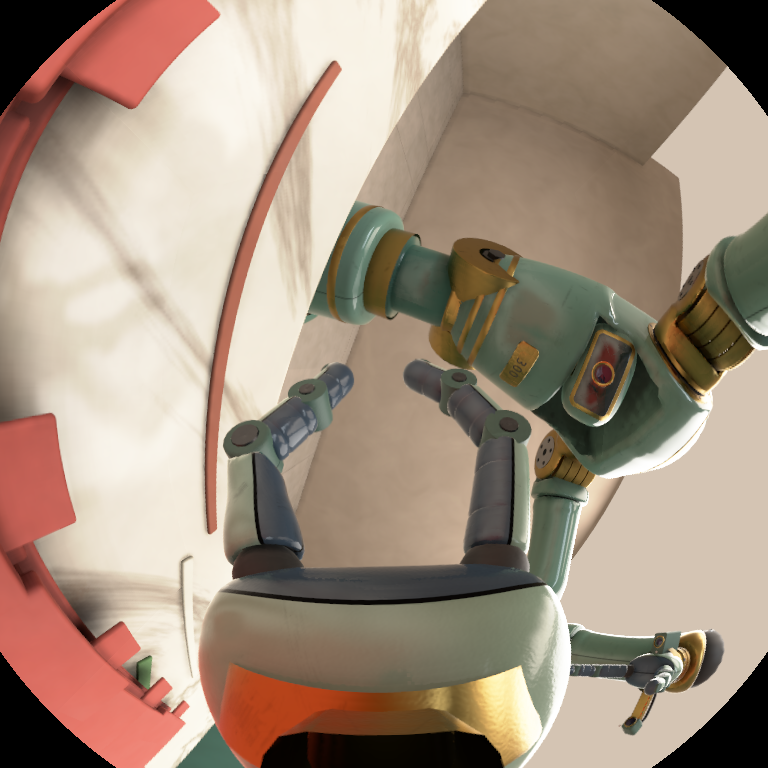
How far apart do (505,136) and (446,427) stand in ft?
10.202

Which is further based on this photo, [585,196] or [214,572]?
[585,196]

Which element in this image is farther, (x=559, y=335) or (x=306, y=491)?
(x=306, y=491)

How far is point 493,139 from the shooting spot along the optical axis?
200.6 cm

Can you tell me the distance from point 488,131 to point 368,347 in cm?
272.0

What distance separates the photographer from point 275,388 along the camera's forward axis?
16.2 centimetres

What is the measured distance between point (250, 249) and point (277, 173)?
0.108 ft

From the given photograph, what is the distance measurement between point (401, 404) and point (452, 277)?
216.5 cm

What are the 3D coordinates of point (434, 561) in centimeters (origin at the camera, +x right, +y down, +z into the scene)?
(51.7, 181.8, 246.6)

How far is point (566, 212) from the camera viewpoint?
1.940 meters

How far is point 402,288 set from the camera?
1.025ft

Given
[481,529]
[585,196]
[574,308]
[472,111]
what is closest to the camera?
[481,529]

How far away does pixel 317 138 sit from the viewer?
0.092 meters

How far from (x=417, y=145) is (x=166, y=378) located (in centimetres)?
265.2

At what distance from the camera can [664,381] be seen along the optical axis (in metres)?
0.175

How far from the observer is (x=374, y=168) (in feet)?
4.665

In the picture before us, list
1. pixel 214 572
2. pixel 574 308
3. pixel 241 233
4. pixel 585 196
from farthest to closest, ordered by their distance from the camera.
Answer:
pixel 585 196, pixel 574 308, pixel 214 572, pixel 241 233

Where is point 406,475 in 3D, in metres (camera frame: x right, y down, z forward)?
(0.204, 0.830, 2.465)

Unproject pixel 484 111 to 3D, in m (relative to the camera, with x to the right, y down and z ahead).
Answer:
(1.134, -3.075, 1.971)

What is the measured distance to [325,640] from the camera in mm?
20

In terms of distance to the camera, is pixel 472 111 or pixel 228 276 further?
pixel 472 111

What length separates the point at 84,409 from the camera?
0.050 m

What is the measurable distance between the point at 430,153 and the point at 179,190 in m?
3.067
